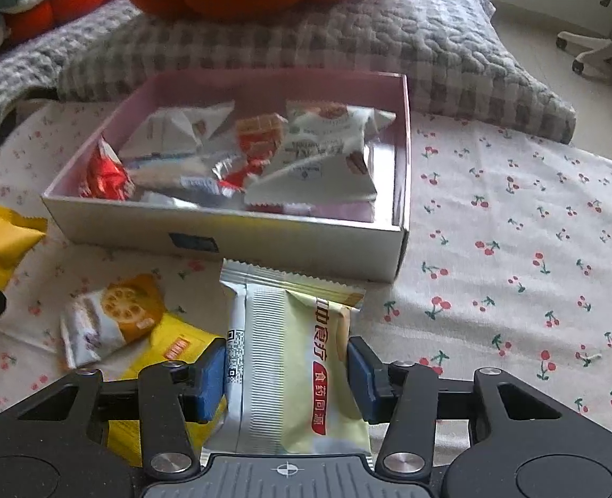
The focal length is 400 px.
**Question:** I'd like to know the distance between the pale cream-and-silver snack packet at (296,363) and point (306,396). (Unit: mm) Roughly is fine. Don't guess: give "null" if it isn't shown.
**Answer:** 12 millimetres

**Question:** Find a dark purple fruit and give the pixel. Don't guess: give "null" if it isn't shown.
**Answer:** null

